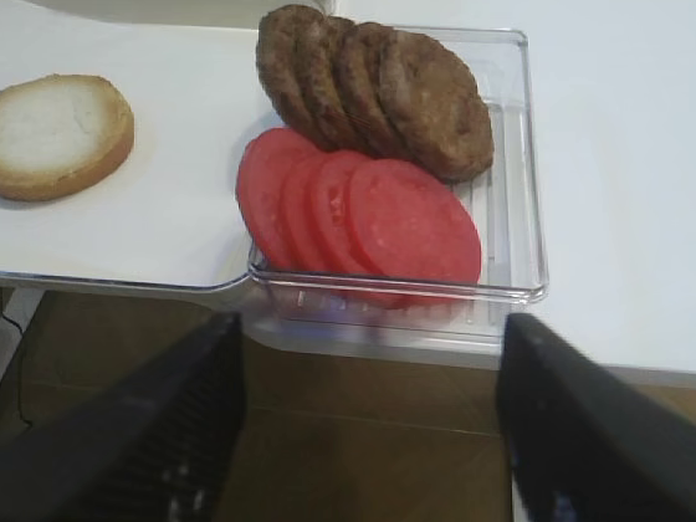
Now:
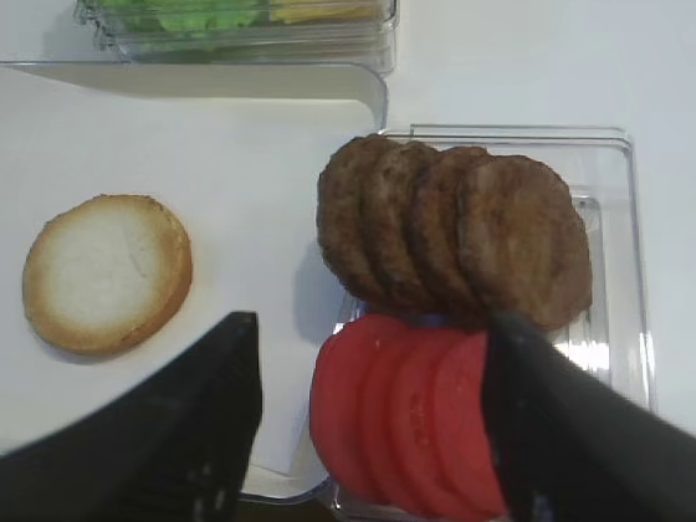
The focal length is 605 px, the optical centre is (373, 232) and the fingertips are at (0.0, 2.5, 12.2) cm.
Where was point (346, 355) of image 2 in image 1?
[272, 153]
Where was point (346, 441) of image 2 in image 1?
[269, 219]
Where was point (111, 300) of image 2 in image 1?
[52, 150]
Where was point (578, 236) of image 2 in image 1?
[482, 114]
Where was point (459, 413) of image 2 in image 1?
[372, 207]
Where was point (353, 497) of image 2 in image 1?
[273, 265]
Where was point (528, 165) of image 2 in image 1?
[441, 49]
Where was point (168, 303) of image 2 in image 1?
[108, 154]
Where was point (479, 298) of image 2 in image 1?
[394, 129]
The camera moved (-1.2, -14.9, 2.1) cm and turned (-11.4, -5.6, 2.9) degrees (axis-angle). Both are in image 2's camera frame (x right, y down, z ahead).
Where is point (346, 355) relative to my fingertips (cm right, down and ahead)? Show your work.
In image 1: (272, 153)
Lens distortion: small
With the camera's turn undone = (272, 153) rotated by (11.4, 5.6, -2.9) degrees = (322, 31)
Shift in y = 31 - 355 = -324 px
Pixels from centre = 31 - 232 = -201 px
Depth = (focal length · move down - pixels from centre · move ahead) / shift = (605 · (-14.9) - (-201) · 2.1) / (-324) = (-9014.5 - (-422.1)) / (-324) = -8592.4 / (-324) = 26.5 cm
Right of the camera = (x - centre x) · depth / focal length = (346 - 373) · 26.5 / 605 = -1.2 cm
Down from the camera = (y - centre y) · depth / focal length = (355 - 232) · 26.5 / 605 = 5.4 cm
From the fingertips = (right, down, depth) - fingertips = (-1.2, 5.4, 26.5) - (0.0, 2.5, 12.2) = (-1.2, 2.9, 14.3) cm
Is that point where the fingertips would close? no
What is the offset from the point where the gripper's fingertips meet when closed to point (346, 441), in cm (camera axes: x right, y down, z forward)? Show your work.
In image 1: (269, 219)
Lens distortion: small
With the camera's turn undone = (269, 219) rotated by (11.4, 5.6, -2.9) degrees = (324, 101)
Shift in y = 101 - 441 = -340 px
Pixels from centre = 101 - 232 = -131 px
Depth = (focal length · move down - pixels from centre · move ahead) / shift = (605 · (-14.9) - (-131) · 2.1) / (-340) = (-9014.5 - (-275.1)) / (-340) = -8739.4 / (-340) = 25.7 cm
Right of the camera = (x - centre x) · depth / focal length = (346 - 373) · 25.7 / 605 = -1.1 cm
Down from the camera = (y - centre y) · depth / focal length = (441 - 232) · 25.7 / 605 = 8.9 cm
From the fingertips = (right, down, depth) - fingertips = (-1.1, 8.9, 25.7) - (0.0, 2.5, 12.2) = (-1.1, 6.4, 13.5) cm
Is that point where the fingertips would close? no
